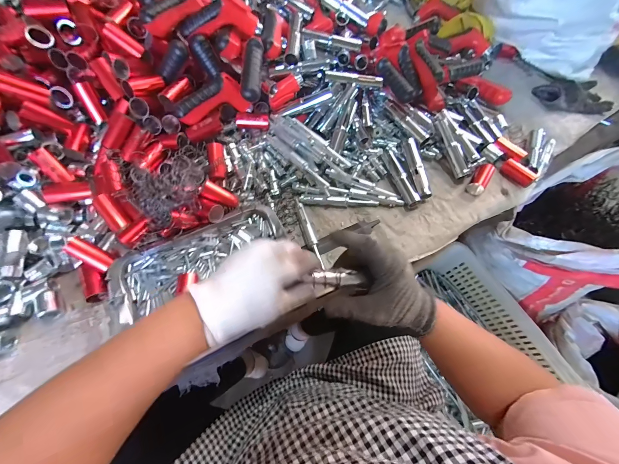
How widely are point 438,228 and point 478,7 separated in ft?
2.33

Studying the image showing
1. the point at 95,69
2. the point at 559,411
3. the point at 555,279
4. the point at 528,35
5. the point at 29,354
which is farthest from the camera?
the point at 528,35

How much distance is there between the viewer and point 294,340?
0.88m

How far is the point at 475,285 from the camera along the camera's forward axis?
0.83 m

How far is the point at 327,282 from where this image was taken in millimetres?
297

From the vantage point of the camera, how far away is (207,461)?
1.415ft

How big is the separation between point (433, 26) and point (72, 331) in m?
0.92

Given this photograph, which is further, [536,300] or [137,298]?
[536,300]

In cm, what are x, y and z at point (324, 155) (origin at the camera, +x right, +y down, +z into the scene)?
(2.9, -14.3, 49.3)

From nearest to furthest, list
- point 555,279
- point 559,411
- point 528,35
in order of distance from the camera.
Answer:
1. point 559,411
2. point 555,279
3. point 528,35

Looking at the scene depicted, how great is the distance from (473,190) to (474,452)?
0.45m

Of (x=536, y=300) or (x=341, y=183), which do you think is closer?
(x=341, y=183)

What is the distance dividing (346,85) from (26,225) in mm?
636

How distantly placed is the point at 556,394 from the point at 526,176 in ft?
1.38

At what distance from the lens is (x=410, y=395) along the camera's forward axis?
49.0 cm

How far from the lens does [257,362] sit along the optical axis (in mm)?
860

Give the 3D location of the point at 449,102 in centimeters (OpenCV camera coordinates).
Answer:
(34.6, -32.0, 64.5)

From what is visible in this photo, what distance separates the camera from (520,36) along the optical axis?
0.72 metres

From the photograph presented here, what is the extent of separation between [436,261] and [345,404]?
29.66 inches

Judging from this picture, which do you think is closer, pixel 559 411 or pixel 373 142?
pixel 559 411

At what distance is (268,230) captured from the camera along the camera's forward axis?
44.7 cm

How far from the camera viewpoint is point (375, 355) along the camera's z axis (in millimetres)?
504

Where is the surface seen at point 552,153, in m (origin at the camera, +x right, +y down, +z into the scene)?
(0.539, -0.173, 0.581)
